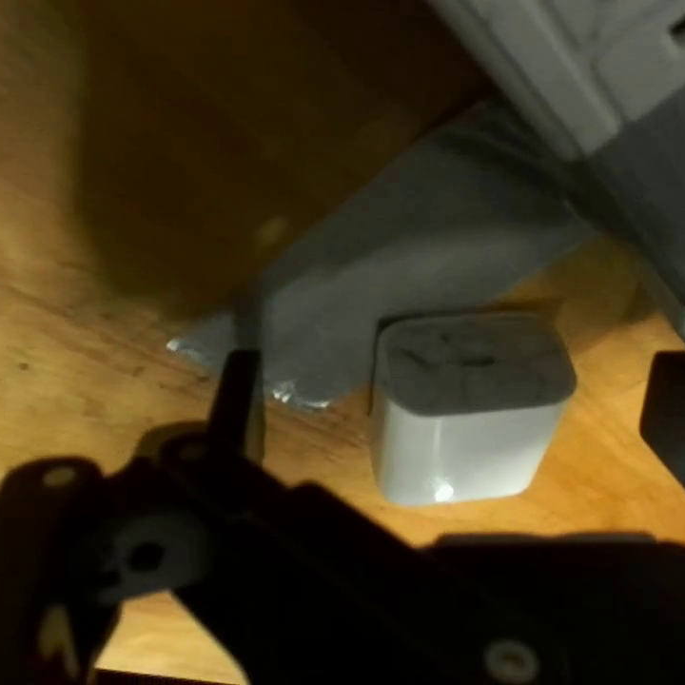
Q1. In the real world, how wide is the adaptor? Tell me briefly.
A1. Looks like 44 mm.

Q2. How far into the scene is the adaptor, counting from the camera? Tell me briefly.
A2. Somewhere near 158 mm.

